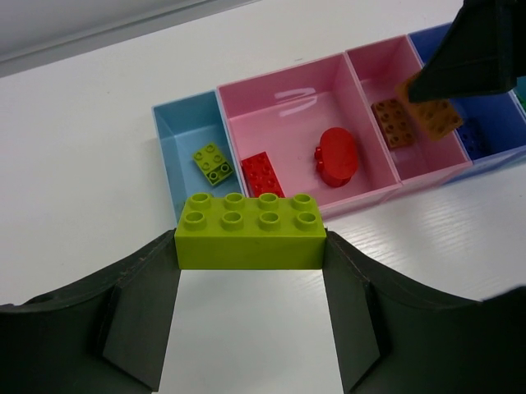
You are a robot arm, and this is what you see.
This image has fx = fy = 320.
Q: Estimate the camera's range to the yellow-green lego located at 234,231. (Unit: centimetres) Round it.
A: About 14cm.
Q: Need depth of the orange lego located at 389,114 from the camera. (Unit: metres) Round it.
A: About 0.40m.
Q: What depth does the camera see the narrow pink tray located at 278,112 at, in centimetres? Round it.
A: About 42cm.
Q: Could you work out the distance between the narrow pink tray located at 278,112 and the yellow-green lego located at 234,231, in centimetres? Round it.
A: About 31cm.
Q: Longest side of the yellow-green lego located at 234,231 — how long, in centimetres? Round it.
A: About 6cm.
